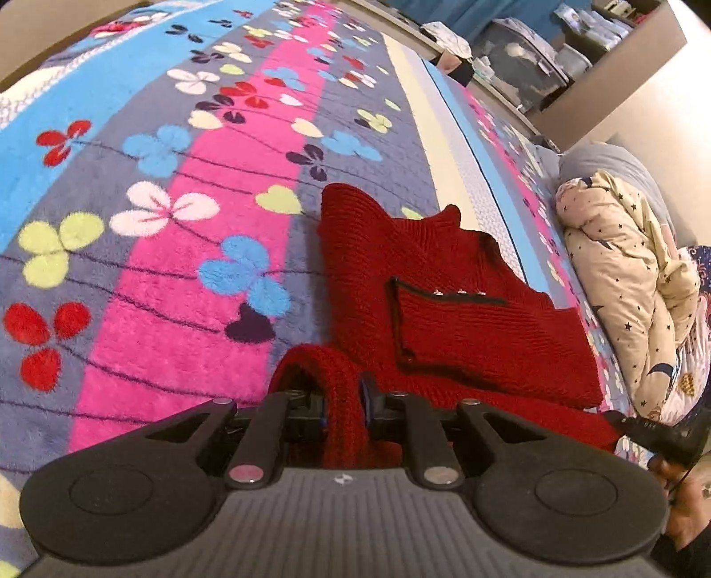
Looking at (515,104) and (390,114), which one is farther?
(515,104)

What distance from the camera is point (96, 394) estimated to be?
141mm

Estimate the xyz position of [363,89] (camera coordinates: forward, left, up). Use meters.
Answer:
(0.561, -0.035, 0.412)

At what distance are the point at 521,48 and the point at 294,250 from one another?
2242 mm

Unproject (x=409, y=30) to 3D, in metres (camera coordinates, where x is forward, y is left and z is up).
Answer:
(1.425, -0.370, 1.541)

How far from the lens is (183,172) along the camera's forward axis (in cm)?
24.7

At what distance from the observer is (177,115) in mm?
275

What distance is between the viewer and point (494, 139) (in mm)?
1017

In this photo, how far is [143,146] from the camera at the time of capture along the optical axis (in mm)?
234

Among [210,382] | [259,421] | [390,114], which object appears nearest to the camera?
[259,421]

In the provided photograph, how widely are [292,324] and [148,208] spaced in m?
0.143

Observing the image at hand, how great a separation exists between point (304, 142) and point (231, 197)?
0.478ft

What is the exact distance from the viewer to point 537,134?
185.9cm

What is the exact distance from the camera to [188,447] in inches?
2.54

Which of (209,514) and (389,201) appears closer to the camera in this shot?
(209,514)

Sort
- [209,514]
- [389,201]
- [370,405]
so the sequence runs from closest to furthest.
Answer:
[209,514]
[370,405]
[389,201]

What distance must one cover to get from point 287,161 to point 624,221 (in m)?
0.945

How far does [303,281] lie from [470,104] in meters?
1.297

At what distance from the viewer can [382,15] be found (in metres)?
1.353

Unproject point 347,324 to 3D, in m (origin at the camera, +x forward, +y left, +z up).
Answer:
(0.214, -0.001, -0.017)

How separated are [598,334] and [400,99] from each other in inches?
30.96

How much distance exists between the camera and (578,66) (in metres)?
1.479

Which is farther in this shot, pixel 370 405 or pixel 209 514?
pixel 370 405
